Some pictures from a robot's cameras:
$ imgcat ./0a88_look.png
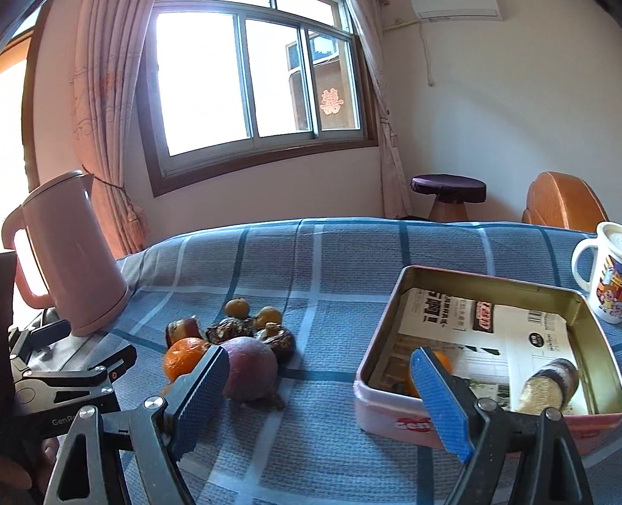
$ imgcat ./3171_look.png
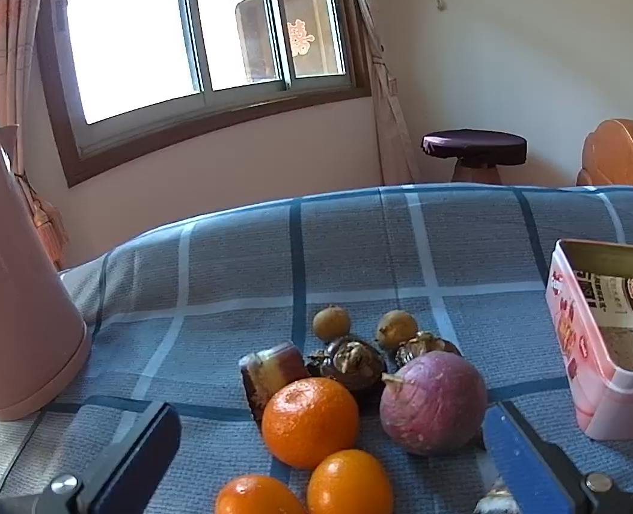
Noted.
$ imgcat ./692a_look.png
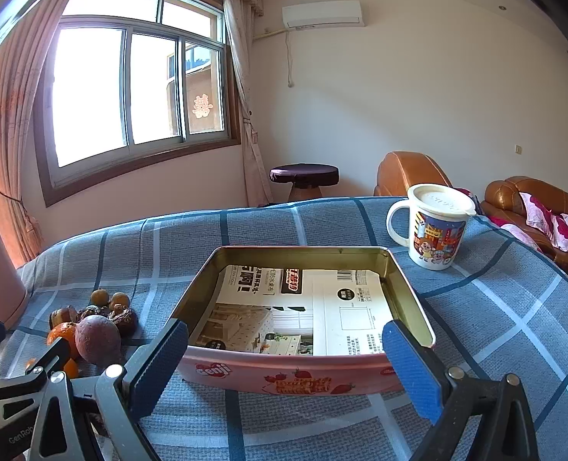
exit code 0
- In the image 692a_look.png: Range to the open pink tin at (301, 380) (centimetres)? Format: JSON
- {"result_cm": 13.3}
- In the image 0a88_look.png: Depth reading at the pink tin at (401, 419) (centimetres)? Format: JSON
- {"result_cm": 11.8}
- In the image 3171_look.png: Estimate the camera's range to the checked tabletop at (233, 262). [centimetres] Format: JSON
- {"result_cm": 31.1}
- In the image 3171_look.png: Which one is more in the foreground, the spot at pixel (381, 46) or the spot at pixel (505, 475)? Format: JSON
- {"result": "spot at pixel (505, 475)"}
